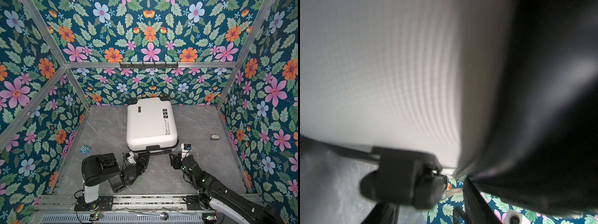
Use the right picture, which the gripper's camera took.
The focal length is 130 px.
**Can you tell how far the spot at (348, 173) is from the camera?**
9.0 cm

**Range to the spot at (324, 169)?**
7.1 cm

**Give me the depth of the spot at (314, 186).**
6.5 cm

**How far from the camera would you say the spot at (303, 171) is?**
5.9 cm

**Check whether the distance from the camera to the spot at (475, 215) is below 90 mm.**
Yes

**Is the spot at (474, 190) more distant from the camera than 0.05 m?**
Yes

